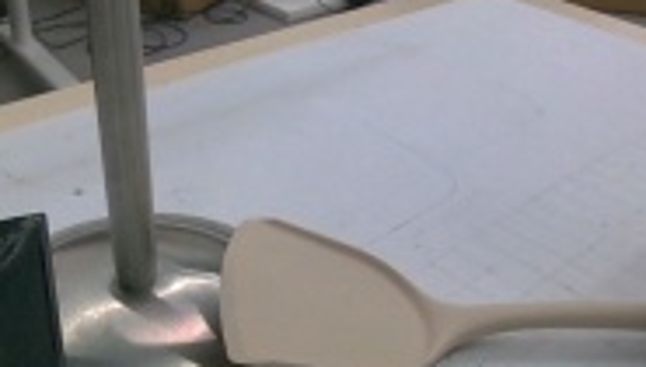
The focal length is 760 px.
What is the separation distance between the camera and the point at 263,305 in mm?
314

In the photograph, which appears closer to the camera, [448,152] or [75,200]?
[75,200]

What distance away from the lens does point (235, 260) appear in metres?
0.33

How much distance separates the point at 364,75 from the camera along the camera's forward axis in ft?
1.96

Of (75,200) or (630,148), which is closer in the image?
(75,200)

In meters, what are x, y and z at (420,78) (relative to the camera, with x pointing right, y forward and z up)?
(0.077, 0.596, 0.082)

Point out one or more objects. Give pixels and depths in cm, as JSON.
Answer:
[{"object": "spatula", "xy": [340, 312], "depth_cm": 32.8}]

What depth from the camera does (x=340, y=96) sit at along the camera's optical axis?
56.3 cm

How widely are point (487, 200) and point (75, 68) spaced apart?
1.83 metres

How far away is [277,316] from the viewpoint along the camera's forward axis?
312 millimetres

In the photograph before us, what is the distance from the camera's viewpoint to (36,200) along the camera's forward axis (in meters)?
0.42

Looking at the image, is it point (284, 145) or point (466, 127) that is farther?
point (466, 127)

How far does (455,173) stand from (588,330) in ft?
0.49

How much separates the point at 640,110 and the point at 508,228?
0.22 m

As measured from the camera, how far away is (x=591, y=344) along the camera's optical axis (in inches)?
13.69

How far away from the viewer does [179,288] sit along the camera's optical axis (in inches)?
13.99

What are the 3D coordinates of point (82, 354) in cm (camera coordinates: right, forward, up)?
(-10.1, 32.0, -7.2)

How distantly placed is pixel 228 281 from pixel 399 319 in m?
0.08
